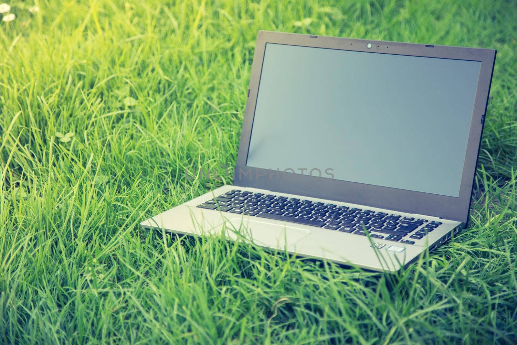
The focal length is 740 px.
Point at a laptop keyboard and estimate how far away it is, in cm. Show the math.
Pixel: (323, 216)
Edge pixels: (201, 204), (437, 226)
Apparent size = √((437 − 201)² + (226 − 204)²) = 237 px
Actual size ≈ 29.5 cm
Depth = focal length × actual size ÷ apparent size = 740 × 29.5 ÷ 237 = 92.1 cm
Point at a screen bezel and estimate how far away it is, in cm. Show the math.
Pixel: (358, 188)
Edge pixels: (242, 130), (480, 136)
Apparent size = √((480 − 242)² + (136 − 130)²) = 238 px
Actual size ≈ 30.9 cm
Depth = focal length × actual size ÷ apparent size = 740 × 30.9 ÷ 238 = 96.1 cm
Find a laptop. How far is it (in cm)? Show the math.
Pixel: (350, 150)
Edge pixels: (146, 227), (490, 88)
Apparent size = √((490 − 146)² + (227 − 88)²) = 371 px
Actual size ≈ 47.9 cm
Depth = focal length × actual size ÷ apparent size = 740 × 47.9 ÷ 371 = 95.5 cm
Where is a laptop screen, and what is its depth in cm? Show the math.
Pixel: (364, 117)
Edge pixels: (256, 107), (469, 125)
Apparent size = √((469 − 256)² + (125 − 107)²) = 214 px
Actual size ≈ 28.1 cm
Depth = focal length × actual size ÷ apparent size = 740 × 28.1 ÷ 214 = 97.2 cm
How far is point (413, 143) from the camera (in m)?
0.947
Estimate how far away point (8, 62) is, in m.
1.290
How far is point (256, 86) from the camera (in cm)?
102.8
